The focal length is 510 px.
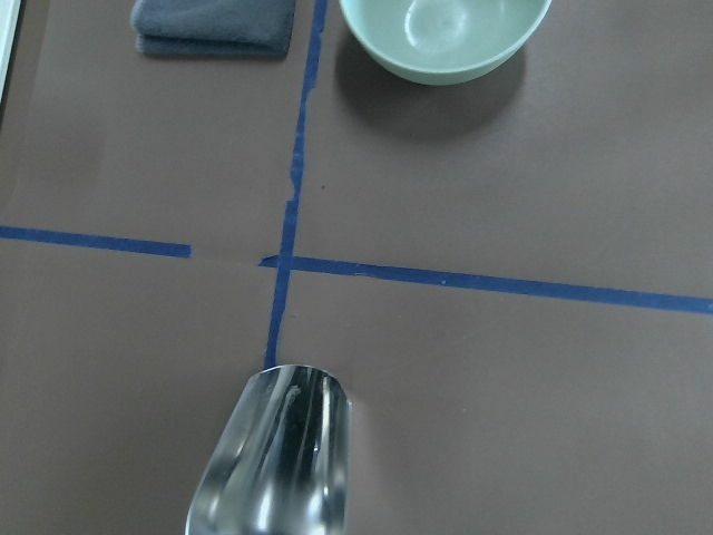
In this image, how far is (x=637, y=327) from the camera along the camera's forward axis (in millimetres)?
337

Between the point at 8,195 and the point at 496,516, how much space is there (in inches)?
17.15

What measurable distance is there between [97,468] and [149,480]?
41mm

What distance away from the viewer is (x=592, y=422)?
33.4 centimetres

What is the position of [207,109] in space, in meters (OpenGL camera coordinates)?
(-0.115, 0.120, -0.395)

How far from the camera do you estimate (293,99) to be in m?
0.387

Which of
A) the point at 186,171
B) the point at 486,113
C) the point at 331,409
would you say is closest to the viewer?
the point at 331,409

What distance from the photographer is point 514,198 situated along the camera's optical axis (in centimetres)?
35.7

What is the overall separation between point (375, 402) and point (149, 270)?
0.194m

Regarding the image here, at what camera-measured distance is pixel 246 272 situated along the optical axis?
376 millimetres

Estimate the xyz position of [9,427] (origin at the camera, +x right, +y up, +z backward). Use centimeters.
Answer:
(-26.2, -12.1, -38.5)

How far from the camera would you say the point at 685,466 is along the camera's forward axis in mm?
324

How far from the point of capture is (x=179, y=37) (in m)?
0.393

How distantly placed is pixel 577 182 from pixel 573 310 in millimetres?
88

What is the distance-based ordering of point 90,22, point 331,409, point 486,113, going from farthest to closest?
point 90,22 > point 486,113 > point 331,409

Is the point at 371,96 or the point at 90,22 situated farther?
the point at 90,22

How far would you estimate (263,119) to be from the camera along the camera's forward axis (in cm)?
38.8

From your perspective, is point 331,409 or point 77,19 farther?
point 77,19

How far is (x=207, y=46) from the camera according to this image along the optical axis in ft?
1.300

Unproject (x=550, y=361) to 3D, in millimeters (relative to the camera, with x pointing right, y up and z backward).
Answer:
(128, -64, -342)

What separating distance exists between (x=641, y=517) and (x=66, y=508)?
15.52 inches

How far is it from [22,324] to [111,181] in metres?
0.129

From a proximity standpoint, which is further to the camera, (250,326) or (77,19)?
(77,19)
